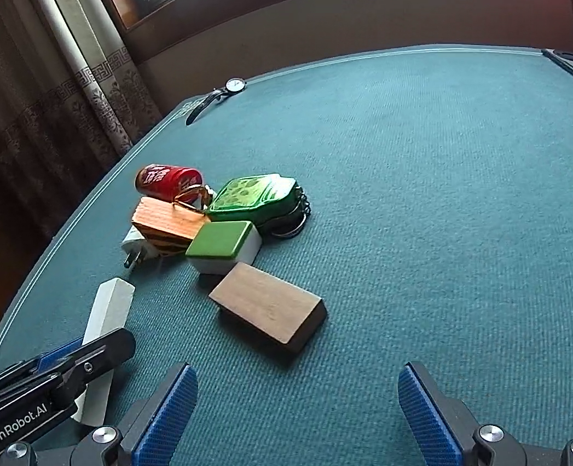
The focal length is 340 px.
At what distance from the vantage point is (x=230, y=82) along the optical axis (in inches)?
20.49

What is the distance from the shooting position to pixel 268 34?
2.141 feet

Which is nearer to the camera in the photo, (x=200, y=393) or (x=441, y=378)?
(x=441, y=378)

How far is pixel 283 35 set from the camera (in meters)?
0.646

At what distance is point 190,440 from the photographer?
0.133 metres

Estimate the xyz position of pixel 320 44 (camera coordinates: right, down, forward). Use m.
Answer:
(0.068, -0.403, 0.633)

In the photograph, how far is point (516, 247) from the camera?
146 mm

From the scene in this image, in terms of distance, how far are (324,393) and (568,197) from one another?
0.605ft

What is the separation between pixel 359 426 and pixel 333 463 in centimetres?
1.9

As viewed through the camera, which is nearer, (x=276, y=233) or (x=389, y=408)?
(x=389, y=408)

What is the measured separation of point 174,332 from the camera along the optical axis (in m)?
0.186

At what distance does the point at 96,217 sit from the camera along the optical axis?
14.72 inches

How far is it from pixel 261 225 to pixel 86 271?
195mm

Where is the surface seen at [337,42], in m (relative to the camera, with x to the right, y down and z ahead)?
(0.100, -0.402, 0.621)

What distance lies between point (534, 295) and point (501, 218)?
0.053 meters

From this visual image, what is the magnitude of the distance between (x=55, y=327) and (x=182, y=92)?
0.738 meters

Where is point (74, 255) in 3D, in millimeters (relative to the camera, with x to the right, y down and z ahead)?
(-237, 18, 323)

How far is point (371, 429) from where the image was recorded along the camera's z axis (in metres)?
0.113

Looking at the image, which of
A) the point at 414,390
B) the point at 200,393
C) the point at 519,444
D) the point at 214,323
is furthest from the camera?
the point at 214,323

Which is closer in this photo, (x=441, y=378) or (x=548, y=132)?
(x=441, y=378)

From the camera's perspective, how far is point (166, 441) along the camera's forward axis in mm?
79

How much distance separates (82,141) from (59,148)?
0.084 metres

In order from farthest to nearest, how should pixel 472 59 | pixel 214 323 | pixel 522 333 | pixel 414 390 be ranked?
1. pixel 472 59
2. pixel 214 323
3. pixel 522 333
4. pixel 414 390
